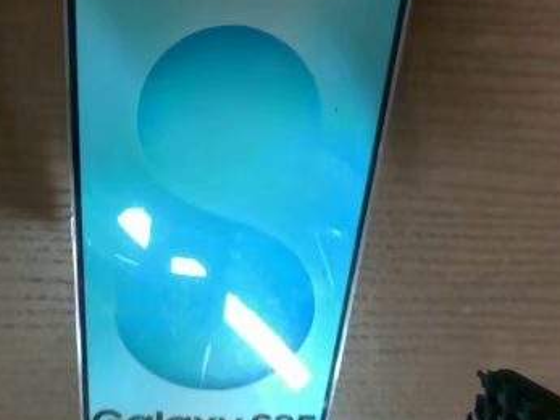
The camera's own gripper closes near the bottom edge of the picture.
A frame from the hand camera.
The distance from the camera to the phone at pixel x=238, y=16 is 4.2 in.
The end-effector-frame vertical offset from the gripper line to the phone comes out to 2.4 in up.
